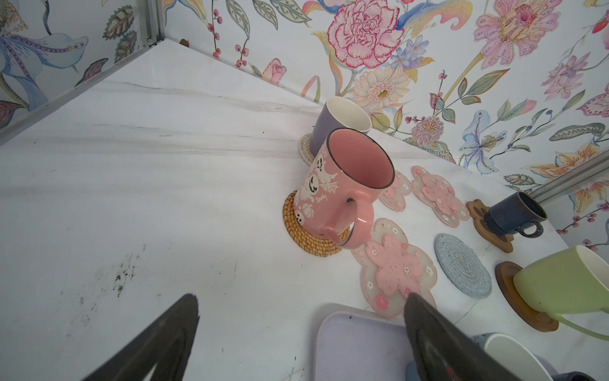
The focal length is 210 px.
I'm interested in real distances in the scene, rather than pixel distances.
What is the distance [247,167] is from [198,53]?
0.313 m

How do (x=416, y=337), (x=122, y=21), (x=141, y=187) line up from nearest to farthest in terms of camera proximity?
(x=416, y=337), (x=141, y=187), (x=122, y=21)

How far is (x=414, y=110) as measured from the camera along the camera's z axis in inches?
22.86

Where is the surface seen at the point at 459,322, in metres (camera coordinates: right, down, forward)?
(0.229, 0.186, 0.310)

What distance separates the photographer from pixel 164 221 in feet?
0.801

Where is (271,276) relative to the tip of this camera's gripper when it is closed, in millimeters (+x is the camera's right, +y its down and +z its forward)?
(-34, 49, 158)

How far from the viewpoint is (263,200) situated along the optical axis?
0.310m

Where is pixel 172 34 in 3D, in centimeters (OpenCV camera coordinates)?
(-30.3, -33.0, 50.0)

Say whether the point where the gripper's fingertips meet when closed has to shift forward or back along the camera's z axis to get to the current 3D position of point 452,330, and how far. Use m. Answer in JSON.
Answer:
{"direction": "back", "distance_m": 0.023}

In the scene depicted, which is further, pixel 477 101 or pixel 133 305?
pixel 477 101

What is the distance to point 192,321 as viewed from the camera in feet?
0.299

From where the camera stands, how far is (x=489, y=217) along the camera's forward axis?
475 millimetres

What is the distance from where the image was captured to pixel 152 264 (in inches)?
8.52

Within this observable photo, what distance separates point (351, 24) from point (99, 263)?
560mm

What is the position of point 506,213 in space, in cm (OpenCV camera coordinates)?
(42.6, 5.5, 44.4)

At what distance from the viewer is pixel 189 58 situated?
0.450m

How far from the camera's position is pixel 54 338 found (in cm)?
16.6

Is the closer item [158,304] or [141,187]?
[158,304]

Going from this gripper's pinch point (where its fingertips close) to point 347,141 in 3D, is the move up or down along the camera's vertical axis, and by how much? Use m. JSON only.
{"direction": "up", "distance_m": 0.102}

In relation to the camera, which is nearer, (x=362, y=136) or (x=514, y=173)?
(x=362, y=136)

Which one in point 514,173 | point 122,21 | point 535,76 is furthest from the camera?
point 514,173

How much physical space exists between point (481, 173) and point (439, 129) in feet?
0.784

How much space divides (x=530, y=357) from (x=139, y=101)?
542 millimetres

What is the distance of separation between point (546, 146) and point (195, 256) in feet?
3.031

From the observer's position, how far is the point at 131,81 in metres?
0.352

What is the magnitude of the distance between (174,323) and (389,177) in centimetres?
22.3

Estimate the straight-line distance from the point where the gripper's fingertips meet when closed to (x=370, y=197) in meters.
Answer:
0.148
